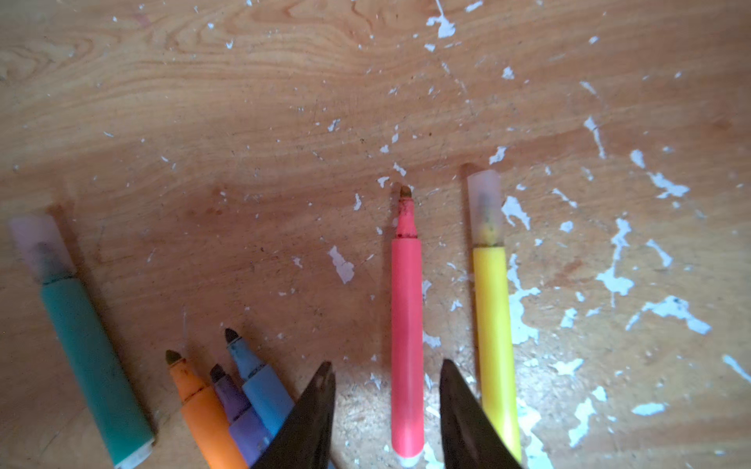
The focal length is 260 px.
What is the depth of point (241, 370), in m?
0.132
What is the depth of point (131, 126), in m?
0.158
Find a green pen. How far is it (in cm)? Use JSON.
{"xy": [89, 357], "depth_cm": 13.6}
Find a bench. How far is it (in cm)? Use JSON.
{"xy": [284, 122], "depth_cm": 15.3}
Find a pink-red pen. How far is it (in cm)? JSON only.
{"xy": [406, 325], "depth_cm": 12.8}
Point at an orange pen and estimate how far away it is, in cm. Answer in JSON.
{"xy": [203, 414], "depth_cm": 12.9}
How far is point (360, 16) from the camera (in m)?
0.156
